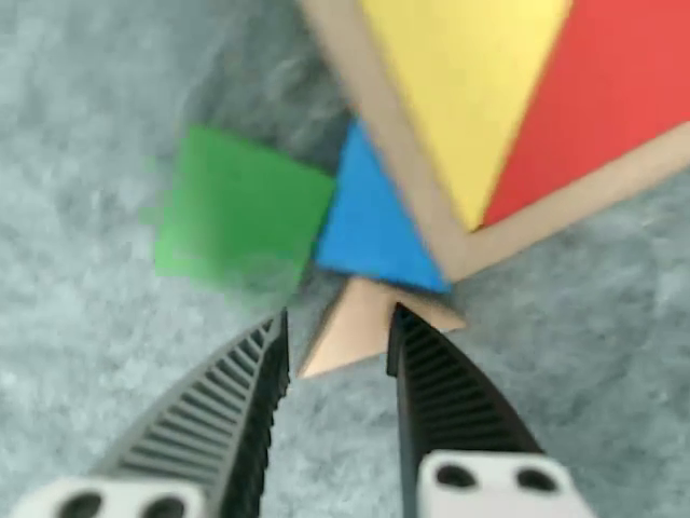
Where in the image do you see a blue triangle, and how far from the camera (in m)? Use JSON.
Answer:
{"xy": [371, 216], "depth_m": 0.107}

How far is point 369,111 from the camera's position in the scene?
0.320 ft

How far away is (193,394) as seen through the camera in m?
0.092

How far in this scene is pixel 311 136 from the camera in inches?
4.54

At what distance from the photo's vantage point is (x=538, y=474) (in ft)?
0.241

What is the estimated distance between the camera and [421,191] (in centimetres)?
10.4

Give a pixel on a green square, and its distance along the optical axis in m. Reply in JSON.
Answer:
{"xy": [243, 209], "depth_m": 0.105}

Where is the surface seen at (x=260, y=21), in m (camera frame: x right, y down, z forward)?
(-0.016, -0.050, 0.107)

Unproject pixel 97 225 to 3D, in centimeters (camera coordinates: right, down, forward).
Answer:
(-6.0, -0.7, 12.5)

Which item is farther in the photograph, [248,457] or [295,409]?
[295,409]

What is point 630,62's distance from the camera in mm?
93

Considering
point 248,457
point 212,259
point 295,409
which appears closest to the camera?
point 248,457

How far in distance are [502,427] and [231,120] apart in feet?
0.283

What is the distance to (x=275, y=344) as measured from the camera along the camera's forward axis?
0.109 metres

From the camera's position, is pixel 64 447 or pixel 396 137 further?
pixel 64 447

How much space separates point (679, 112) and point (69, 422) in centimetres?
17.2

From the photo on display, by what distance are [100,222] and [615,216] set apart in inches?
4.89

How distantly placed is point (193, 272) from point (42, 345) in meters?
0.056

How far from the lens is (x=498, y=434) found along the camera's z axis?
0.083 meters

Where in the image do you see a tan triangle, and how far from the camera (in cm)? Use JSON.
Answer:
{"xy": [356, 321], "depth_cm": 11.8}
